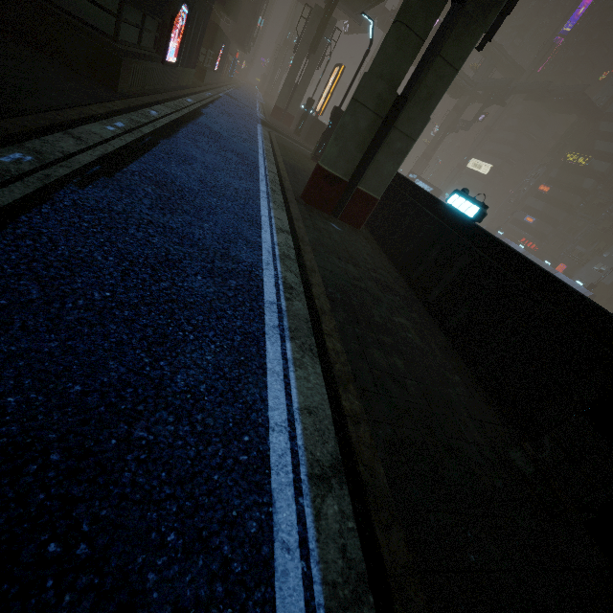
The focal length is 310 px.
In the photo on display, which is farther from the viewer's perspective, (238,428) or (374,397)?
(374,397)

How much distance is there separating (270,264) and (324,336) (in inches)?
63.0

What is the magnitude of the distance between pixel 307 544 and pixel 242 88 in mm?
55954

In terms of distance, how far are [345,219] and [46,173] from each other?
748 cm

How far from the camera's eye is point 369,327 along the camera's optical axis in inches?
193

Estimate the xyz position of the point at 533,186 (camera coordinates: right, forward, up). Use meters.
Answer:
(47.81, 64.69, 25.37)

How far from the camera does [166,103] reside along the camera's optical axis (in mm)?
10609

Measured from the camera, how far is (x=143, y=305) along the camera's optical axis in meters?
2.91

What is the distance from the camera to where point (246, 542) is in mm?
1851

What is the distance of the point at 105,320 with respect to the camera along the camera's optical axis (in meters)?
2.58

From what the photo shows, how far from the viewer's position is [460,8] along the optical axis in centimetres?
712

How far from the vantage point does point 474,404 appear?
4.64 meters

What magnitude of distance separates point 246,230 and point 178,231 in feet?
4.70

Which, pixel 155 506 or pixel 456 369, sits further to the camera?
pixel 456 369

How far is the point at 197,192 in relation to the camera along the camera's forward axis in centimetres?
576

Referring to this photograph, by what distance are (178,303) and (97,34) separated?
891 cm

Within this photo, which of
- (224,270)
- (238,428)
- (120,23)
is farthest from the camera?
(120,23)

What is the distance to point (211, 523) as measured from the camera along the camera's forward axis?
1.84m

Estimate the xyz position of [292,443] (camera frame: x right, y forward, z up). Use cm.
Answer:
(-12, 254, -114)

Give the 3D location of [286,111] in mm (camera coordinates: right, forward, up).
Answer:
(-1914, 29875, 18999)

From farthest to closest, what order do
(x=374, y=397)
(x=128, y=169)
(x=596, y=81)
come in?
1. (x=596, y=81)
2. (x=128, y=169)
3. (x=374, y=397)

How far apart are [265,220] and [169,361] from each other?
4.43 metres
